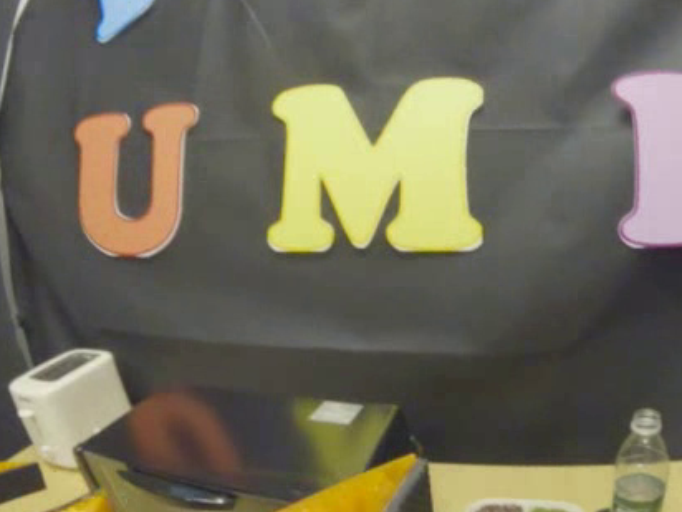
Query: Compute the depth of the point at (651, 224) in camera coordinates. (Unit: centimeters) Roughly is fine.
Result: approx. 64 centimeters
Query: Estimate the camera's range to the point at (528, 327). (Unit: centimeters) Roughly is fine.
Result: approx. 72 centimeters
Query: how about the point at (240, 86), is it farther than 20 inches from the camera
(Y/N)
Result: Y
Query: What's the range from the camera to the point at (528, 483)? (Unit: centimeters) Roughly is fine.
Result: approx. 62 centimeters
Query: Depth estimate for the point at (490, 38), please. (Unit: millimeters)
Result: approx. 714 millimeters
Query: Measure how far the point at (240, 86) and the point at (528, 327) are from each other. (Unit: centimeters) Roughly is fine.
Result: approx. 64 centimeters
